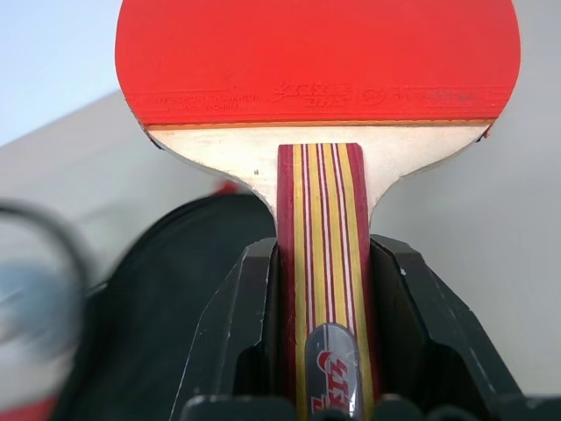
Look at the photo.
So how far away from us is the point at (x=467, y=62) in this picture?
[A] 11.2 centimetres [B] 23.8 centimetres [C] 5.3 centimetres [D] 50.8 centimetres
[A] 11.2 centimetres
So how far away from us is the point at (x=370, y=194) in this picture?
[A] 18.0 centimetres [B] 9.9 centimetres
[B] 9.9 centimetres
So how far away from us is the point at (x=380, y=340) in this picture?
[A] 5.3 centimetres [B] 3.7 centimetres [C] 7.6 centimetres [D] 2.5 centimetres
[C] 7.6 centimetres
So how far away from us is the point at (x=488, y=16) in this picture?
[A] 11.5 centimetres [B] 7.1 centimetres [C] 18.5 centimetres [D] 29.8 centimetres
[A] 11.5 centimetres
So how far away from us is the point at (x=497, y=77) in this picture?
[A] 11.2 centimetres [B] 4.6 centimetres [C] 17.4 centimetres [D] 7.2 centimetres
[A] 11.2 centimetres
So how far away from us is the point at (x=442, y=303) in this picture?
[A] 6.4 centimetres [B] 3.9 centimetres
[A] 6.4 centimetres
